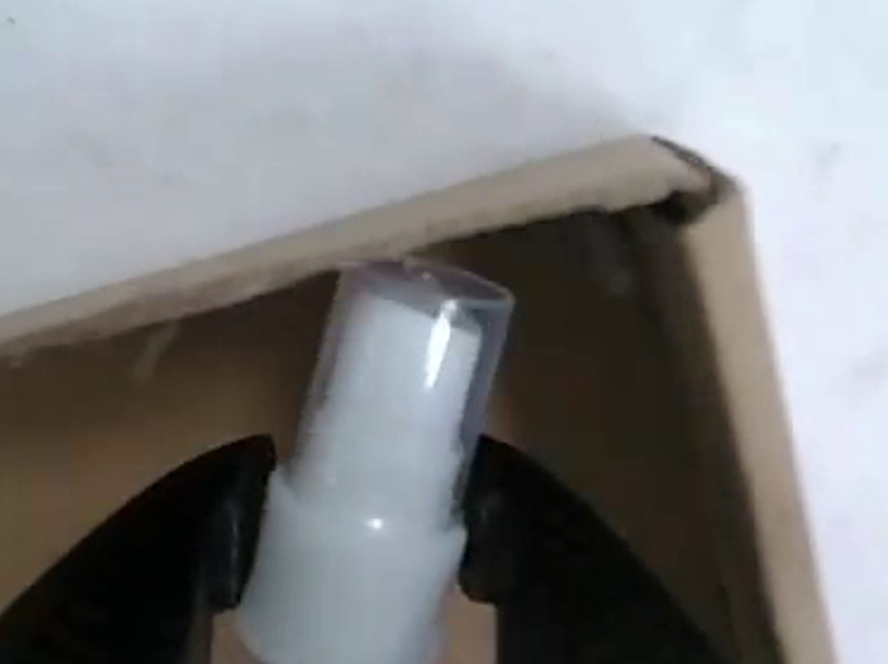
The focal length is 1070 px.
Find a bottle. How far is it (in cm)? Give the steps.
Location: (360, 529)
Edges: (247, 585), (438, 613)
Size in the image = sqrt((438 - 247)^2 + (613 - 585)^2) = 193 px
True size ≈ 2.3 cm
Depth = focal length * true size / size in the image = 1070 * 2.3 / 193 = 12.8 cm
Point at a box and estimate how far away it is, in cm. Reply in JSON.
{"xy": [641, 391], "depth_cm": 14.3}
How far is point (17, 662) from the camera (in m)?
0.095
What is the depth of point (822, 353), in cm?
13.9
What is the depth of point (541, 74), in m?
0.135
